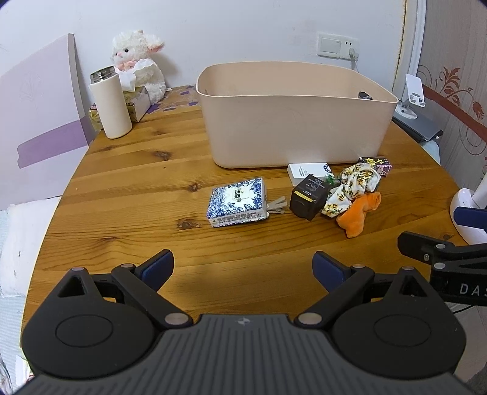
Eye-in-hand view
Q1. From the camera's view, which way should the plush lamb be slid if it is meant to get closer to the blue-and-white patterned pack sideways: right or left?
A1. Right.

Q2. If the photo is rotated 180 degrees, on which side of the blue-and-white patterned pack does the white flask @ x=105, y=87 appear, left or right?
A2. Right.

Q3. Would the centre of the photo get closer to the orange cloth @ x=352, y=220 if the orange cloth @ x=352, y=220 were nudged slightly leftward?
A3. Yes.

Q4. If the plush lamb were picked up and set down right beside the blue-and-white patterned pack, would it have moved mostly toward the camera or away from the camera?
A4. Toward the camera.

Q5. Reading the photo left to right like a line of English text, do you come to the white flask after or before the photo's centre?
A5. Before.

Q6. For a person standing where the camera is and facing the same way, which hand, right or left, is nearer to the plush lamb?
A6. Left.

